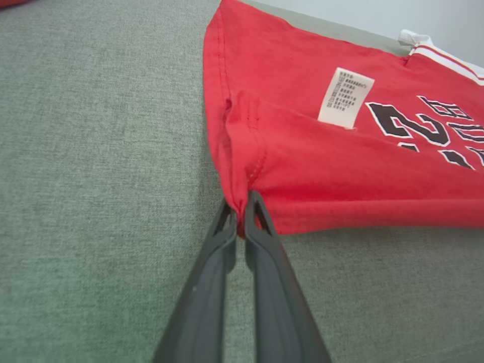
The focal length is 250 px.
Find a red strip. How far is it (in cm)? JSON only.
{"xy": [422, 46], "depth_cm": 29.6}
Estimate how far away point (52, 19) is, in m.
0.180
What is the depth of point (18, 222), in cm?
10.4
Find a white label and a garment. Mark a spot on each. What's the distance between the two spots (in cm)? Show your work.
White label: at (350, 84), depth ≈ 14.5 cm
Garment: at (422, 168), depth ≈ 16.2 cm
Difference across the image ≈ 7.5 cm
Depth difference = 16.2 - 14.5 = 1.7 cm
Total distance = sqrt(difference across the image^2 + depth difference^2) = sqrt(7.5^2 + 1.7^2) = 7.7 cm
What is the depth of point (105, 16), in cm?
19.8
